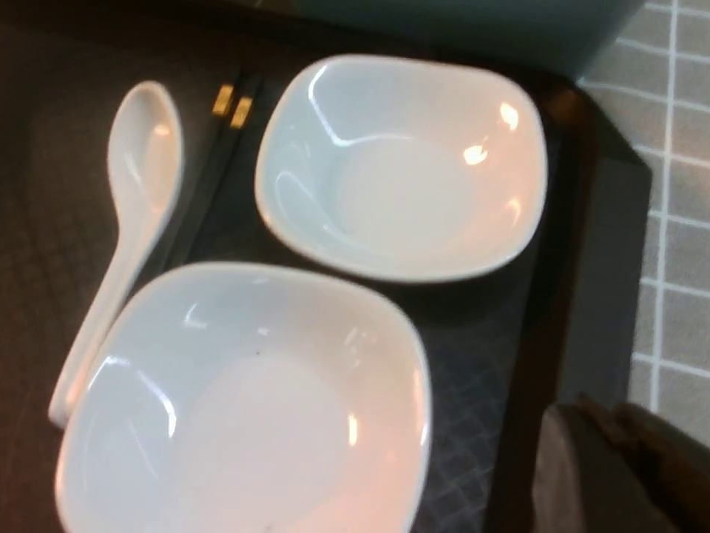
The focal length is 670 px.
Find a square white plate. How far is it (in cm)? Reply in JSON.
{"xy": [246, 414], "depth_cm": 27.5}
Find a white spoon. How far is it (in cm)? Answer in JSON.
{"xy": [135, 193], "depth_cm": 33.4}
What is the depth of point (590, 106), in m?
0.35
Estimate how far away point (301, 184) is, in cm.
32.6
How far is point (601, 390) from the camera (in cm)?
25.6
